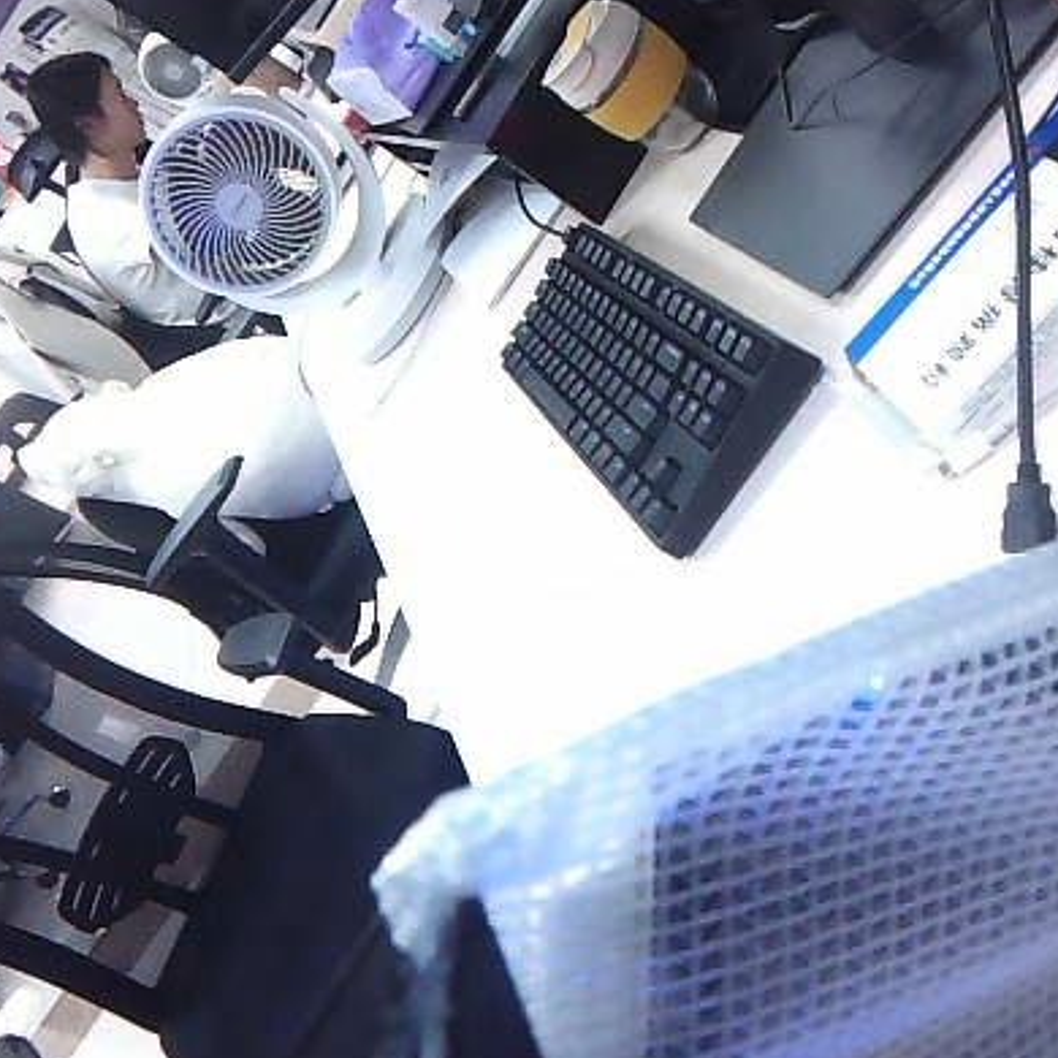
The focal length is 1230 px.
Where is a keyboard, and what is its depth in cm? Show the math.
Pixel: (671, 392)
Opposite edges: (594, 471), (700, 291)
Span in the image = sqrt((700 - 594)^2 + (471 - 291)^2) = 209 px
Actual span ≈ 13.3 cm
Depth = focal length * actual span / span in the image = 1230 * 13.3 / 209 = 78.3 cm
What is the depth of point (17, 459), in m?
2.157
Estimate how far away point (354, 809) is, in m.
1.570
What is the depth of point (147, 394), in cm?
206.9
